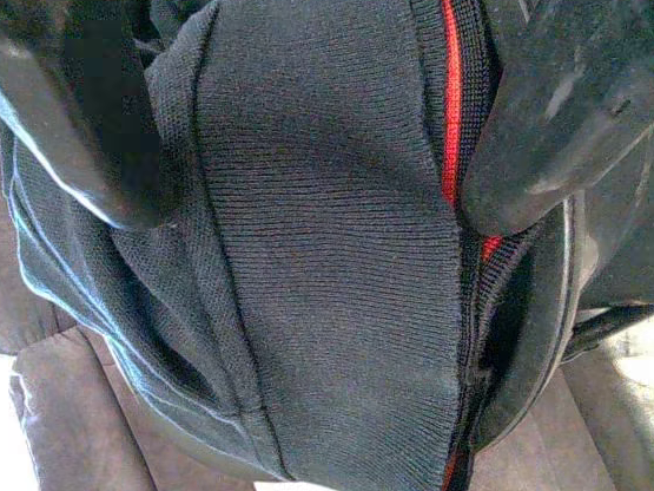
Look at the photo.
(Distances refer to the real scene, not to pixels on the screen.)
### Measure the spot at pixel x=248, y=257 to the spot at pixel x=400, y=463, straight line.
about 65 mm

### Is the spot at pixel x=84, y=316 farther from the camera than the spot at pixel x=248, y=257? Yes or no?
yes

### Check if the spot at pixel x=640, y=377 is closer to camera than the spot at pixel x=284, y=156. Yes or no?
no

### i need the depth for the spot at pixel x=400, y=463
about 118 mm

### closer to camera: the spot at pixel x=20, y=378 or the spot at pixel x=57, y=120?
the spot at pixel x=57, y=120

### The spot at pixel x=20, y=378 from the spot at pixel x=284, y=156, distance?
about 957 mm

